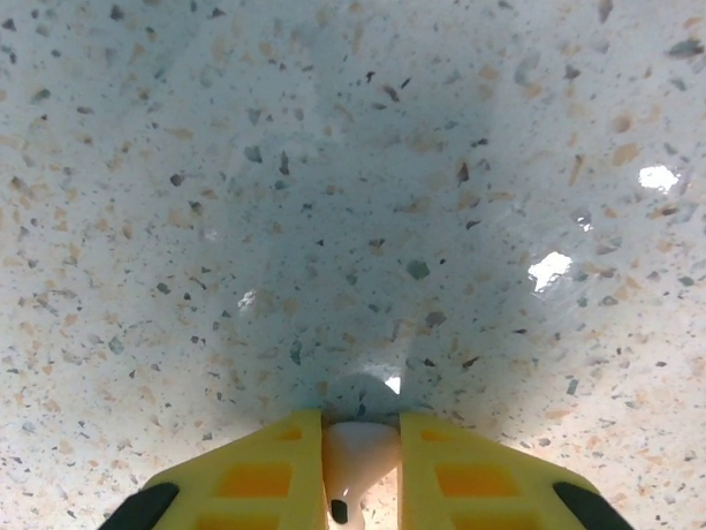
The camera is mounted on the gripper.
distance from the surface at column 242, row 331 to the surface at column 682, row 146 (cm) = 7.9
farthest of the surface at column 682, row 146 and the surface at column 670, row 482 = surface at column 670, row 482
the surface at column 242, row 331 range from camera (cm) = 8.6
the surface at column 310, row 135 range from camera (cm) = 7.2
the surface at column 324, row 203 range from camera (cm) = 7.5
